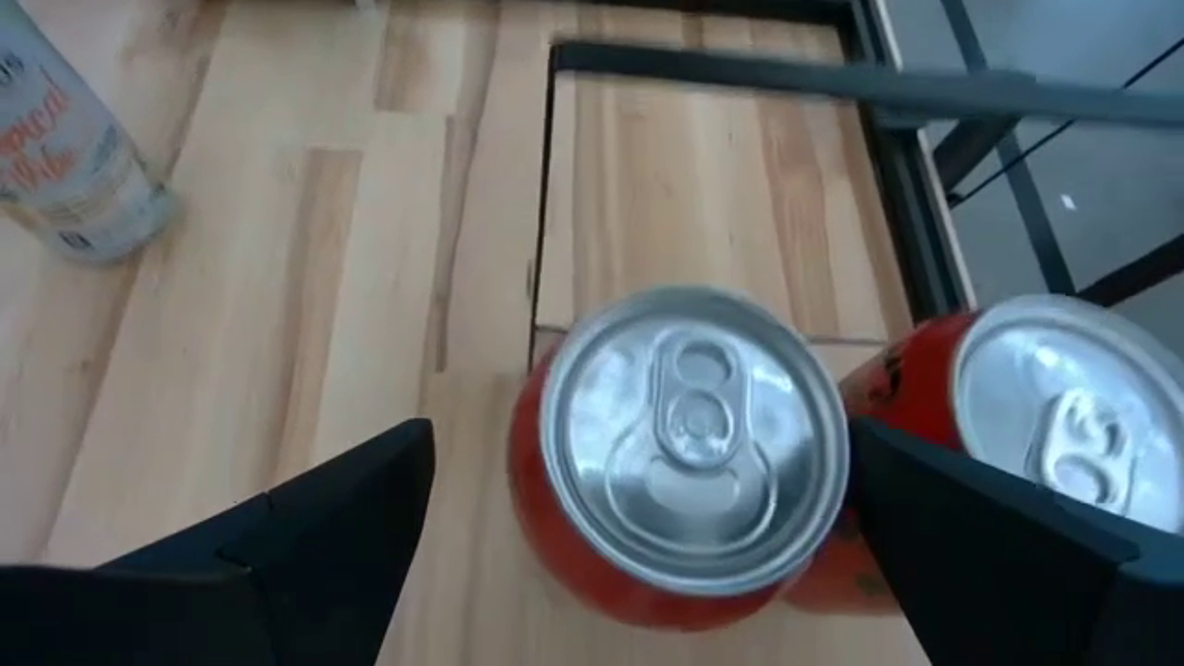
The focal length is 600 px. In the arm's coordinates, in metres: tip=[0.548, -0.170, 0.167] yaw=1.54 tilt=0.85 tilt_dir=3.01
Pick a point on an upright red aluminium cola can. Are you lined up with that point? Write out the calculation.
Upright red aluminium cola can: pixel (683, 461)
Going straight down, the gripper lands at: (645, 437)
Error right in the image ~ 0.004 m
Error up in the image ~ -0.007 m
Image right, in the arm's axes = (cos(yaw), sin(yaw)) = (cos(1.54), sin(1.54)) = (0.031, 1.000)
Image up, in the arm's axes = (-sin(yaw), cos(yaw)) = (-1.000, 0.031)
Move = error right * image right + error up * image up = 0.004 * (0.031, 1.000) + (-0.007) * (-1.000, 0.031) = (0.007, 0.004) m
Goal = tip + move = (0.548, -0.170) + (0.007, 0.004) = (0.555, -0.166) m
Length of the move = sqrt(0.007**2 + 0.004**2) = 0.008 m
Lined up (within 0.02 m)? 0.008 < 0.02, so yes
